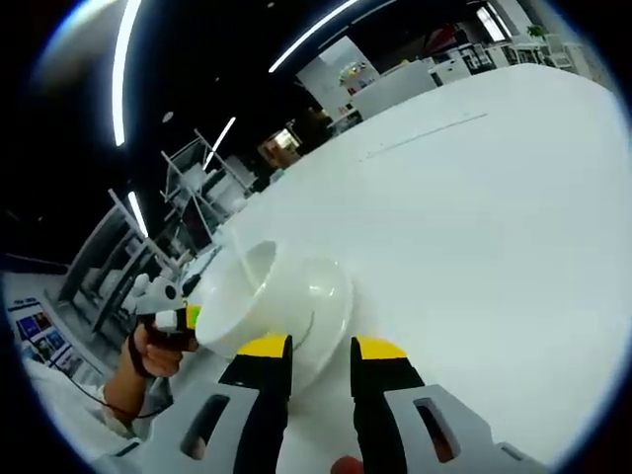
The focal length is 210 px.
Which would the camera see as farther away: the thin spoon handle at column 247, row 272 or the point at column 359, row 198?
(1) the thin spoon handle at column 247, row 272
(2) the point at column 359, row 198
2
I need the actual distance from the thin spoon handle at column 247, row 272 to the white table at column 494, row 197, not the on-screen one.
(1) 118mm
(2) 227mm
2
Depth estimate for the white table at column 494, row 197, please.
(1) 129mm
(2) 261mm
1
Given 1800mm, is the point at column 339, row 124 nearer the camera than that?
(1) No
(2) Yes
1
Which has the lower depth value, the point at column 309, row 398 or the point at column 168, row 195?
(1) the point at column 309, row 398
(2) the point at column 168, row 195
1
I'd like the distance from the camera to the point at column 401, row 248.
(1) 67mm
(2) 106mm
(3) 168mm
3
Would you say the point at column 492, row 283 is behind the point at column 396, row 148, depth-wise, from the camera's view?
(1) Yes
(2) No
2
